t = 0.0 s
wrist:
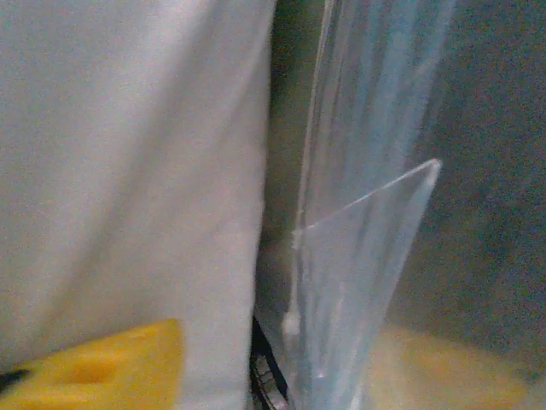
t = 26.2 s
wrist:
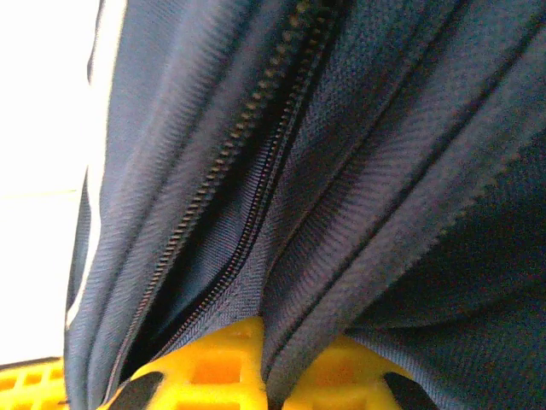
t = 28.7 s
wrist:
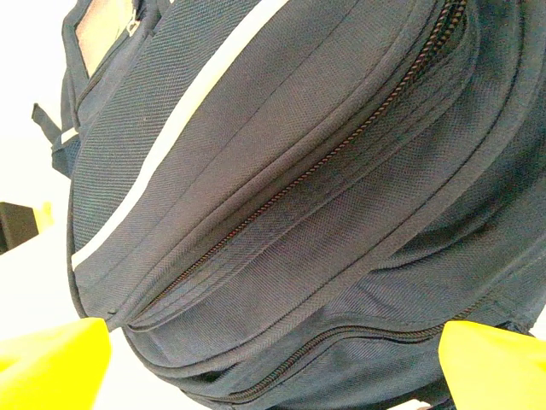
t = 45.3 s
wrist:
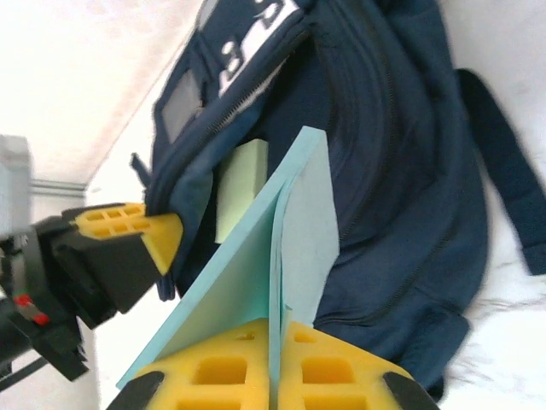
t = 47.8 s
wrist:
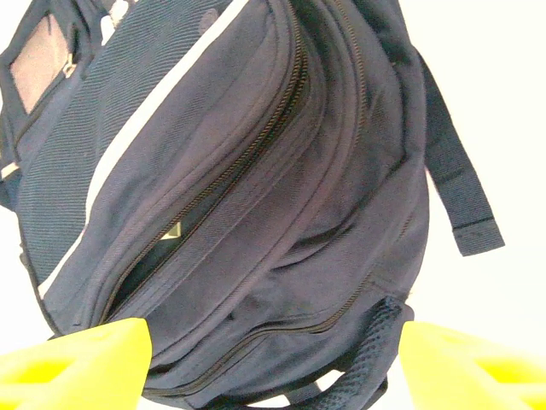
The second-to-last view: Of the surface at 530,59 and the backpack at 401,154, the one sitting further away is the surface at 530,59.
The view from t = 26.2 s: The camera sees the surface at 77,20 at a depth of 17.0 in.
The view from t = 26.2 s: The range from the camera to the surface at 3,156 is 23.7 in.
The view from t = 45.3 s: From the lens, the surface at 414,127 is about 6.6 in away.
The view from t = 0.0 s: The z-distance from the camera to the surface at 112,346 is 2.9 in.
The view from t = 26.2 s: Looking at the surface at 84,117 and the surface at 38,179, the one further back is the surface at 38,179.
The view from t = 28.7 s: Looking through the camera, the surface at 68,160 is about 12.2 in away.
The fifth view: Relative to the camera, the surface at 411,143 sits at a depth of 5.6 in.
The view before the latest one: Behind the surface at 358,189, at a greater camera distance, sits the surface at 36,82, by 14.8 in.
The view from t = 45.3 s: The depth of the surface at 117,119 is 26.5 in.
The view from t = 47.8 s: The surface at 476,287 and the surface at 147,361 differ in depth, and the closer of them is the surface at 147,361.
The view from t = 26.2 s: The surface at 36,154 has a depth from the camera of 24.6 in.
